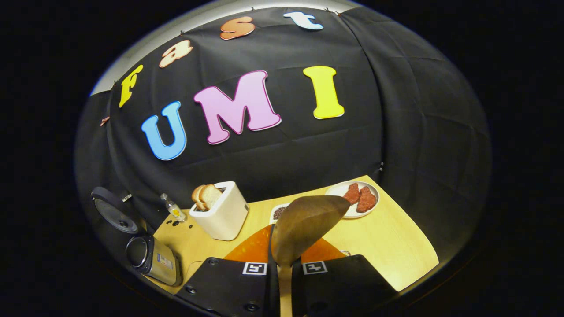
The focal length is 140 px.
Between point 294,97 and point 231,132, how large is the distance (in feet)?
1.11

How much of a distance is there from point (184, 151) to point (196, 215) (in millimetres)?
424

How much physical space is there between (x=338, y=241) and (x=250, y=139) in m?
0.57

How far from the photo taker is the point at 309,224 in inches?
2.62

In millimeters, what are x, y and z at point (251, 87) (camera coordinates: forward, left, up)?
(537, 140, 375)

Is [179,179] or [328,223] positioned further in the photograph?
[179,179]

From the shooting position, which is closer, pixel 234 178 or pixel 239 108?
pixel 239 108

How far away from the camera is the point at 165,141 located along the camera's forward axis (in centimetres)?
56.0

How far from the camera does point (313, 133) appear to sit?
646mm

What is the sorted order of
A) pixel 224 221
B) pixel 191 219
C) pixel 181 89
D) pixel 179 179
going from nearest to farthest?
1. pixel 224 221
2. pixel 181 89
3. pixel 191 219
4. pixel 179 179

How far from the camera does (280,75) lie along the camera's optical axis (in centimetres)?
52.9

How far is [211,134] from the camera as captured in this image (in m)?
0.59

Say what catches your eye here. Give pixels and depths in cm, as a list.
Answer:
- spoon bowl (304,224): 6.7 cm
- small bottle (173,209): 50.2 cm

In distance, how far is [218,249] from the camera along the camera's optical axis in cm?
37.0

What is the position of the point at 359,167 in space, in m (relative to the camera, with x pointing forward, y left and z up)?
(0.749, -0.451, -0.039)

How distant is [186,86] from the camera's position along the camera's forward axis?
480 mm

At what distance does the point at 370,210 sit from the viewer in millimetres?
360

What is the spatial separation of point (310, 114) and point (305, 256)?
636 millimetres
